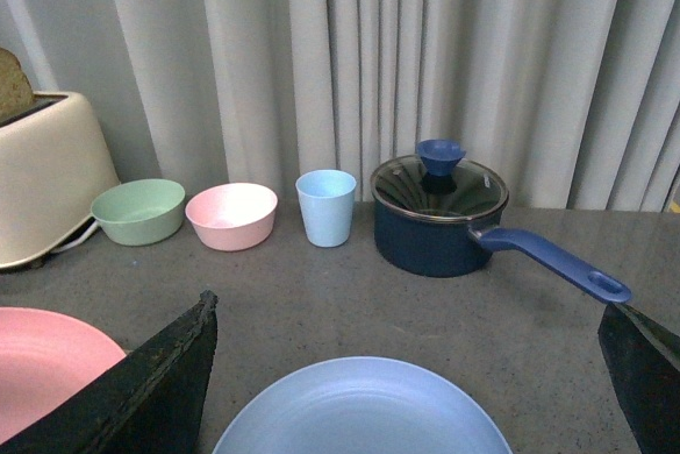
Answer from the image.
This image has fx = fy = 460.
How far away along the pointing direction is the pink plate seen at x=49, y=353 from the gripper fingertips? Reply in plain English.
About 21.3 centimeters along the axis.
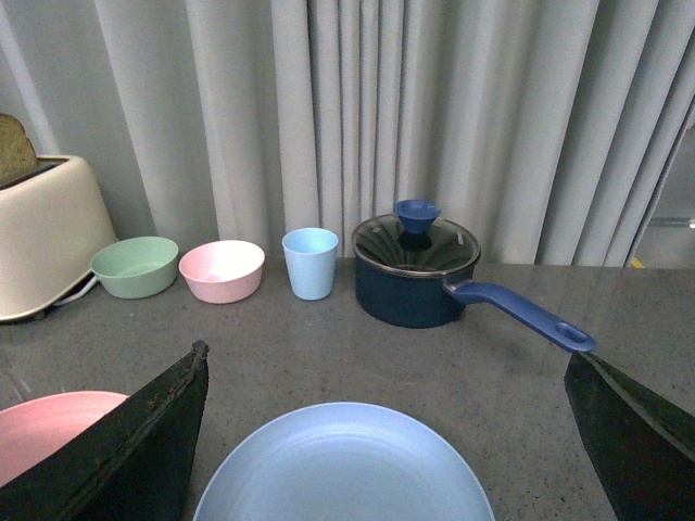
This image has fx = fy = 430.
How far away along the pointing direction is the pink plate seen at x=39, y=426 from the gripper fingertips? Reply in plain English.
About 18.7 centimeters along the axis.
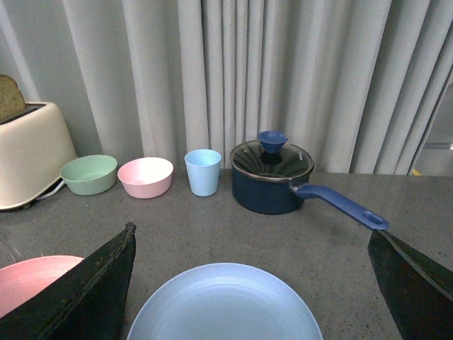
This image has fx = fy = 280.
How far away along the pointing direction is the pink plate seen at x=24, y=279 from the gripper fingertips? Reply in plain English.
About 18.5 centimeters along the axis.
